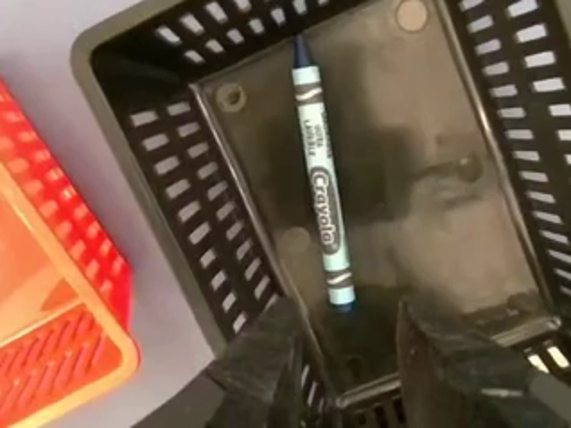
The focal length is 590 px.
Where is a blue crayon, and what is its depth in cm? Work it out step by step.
Position in the image: (307, 81)
Endpoints: (299, 36), (344, 308)
Size in the image = √((344 − 299)² + (308 − 36)²) = 276 px
Actual size ≈ 8.7 cm
Distance = focal length × actual size ÷ size in the image = 590 × 8.7 ÷ 276 = 18.6 cm
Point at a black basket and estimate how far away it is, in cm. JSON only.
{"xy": [492, 211], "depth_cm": 19.6}
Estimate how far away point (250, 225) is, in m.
0.195
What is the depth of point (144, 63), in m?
0.155
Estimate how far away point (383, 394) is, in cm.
20.9
